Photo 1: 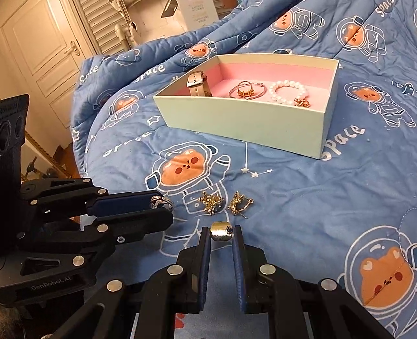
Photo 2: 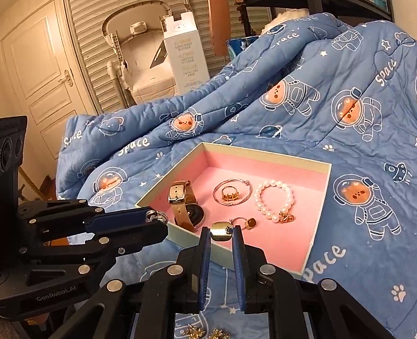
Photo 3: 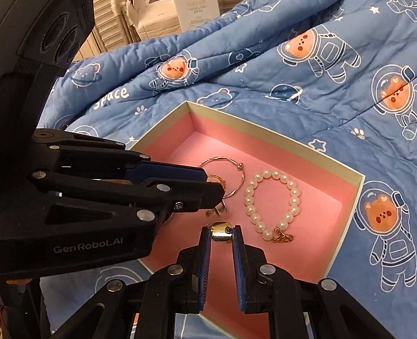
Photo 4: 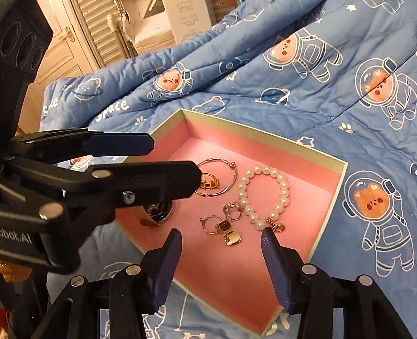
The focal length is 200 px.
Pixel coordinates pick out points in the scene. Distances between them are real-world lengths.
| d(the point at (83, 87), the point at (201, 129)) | 10 in |
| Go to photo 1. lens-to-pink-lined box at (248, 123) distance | 7 in |
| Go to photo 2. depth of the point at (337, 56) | 10 in |
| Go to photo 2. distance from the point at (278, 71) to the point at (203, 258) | 16 in |
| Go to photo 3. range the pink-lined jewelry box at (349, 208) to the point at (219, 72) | 11 in |
